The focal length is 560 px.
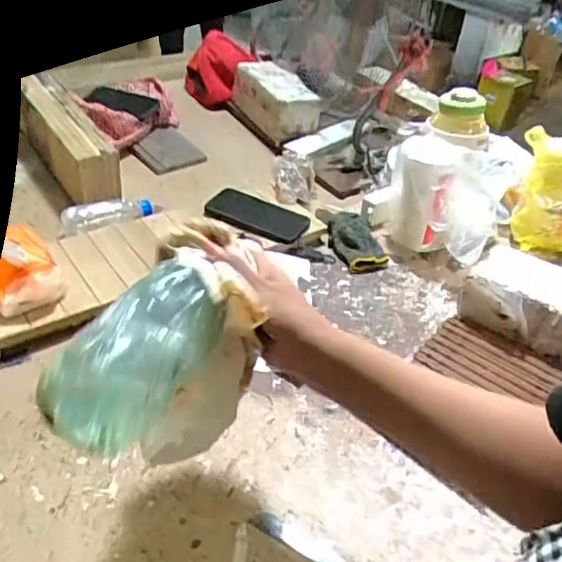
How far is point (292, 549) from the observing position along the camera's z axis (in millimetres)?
524

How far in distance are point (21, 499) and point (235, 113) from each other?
112.6 centimetres

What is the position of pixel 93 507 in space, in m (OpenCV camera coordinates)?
(-0.186, 0.225, 0.555)

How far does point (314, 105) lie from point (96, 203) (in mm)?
580

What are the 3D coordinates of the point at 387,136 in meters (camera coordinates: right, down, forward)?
(0.254, -0.345, 1.336)

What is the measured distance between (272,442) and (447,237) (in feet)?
1.58

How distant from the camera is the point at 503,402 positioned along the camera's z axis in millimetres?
430

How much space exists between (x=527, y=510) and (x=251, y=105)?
3.896 feet

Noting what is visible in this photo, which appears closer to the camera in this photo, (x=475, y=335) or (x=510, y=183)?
(x=475, y=335)

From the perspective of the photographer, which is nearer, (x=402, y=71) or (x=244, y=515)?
(x=244, y=515)

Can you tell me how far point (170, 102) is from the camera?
1339 mm

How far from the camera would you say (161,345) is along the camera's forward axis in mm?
421

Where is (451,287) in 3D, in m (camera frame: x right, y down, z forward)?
(0.273, 0.011, 0.895)

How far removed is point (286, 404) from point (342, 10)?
1369 mm

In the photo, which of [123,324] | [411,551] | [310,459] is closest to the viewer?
[123,324]

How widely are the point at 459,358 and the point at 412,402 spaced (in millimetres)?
287

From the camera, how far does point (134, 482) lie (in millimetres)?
573

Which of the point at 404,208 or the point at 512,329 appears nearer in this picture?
the point at 512,329

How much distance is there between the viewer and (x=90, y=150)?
978 mm

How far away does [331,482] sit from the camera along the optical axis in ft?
1.93

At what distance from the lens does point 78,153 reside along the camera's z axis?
0.97m

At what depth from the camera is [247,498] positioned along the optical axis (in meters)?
0.57

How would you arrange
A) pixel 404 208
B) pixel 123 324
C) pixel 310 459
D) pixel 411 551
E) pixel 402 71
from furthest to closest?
1. pixel 402 71
2. pixel 404 208
3. pixel 310 459
4. pixel 411 551
5. pixel 123 324
